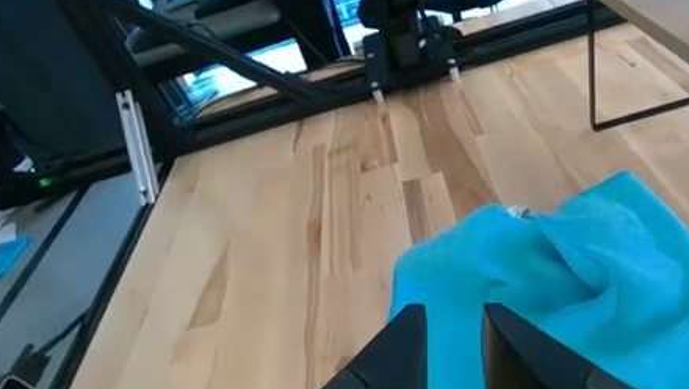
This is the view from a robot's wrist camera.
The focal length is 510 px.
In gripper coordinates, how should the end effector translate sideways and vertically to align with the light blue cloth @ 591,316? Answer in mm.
Right 101 mm, then down 101 mm
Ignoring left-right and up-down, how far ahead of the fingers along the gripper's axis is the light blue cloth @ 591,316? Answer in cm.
18.3 cm
